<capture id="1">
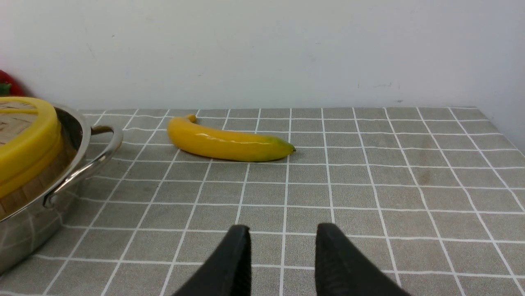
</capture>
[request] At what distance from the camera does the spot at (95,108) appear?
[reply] 61.1 cm
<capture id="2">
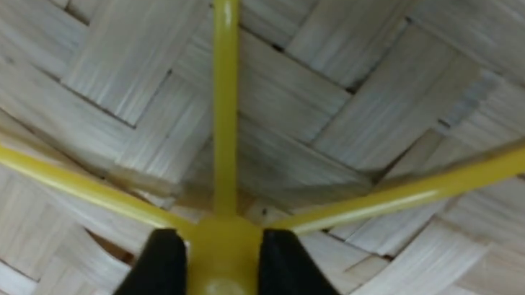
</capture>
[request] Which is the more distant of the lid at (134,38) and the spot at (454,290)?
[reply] the spot at (454,290)
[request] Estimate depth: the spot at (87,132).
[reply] 12.9 cm
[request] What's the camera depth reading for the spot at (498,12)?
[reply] 10.7 cm
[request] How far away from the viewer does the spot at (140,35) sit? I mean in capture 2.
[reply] 11.5 cm
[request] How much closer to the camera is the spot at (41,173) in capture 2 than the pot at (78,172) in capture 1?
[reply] 19.5 cm
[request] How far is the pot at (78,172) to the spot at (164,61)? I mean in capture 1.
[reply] 27.8 cm
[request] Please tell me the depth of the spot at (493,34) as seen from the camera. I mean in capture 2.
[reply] 10.9 cm
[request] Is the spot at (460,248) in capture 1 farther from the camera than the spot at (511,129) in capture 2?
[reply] yes
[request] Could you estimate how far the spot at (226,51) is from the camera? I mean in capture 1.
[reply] 54.8 cm
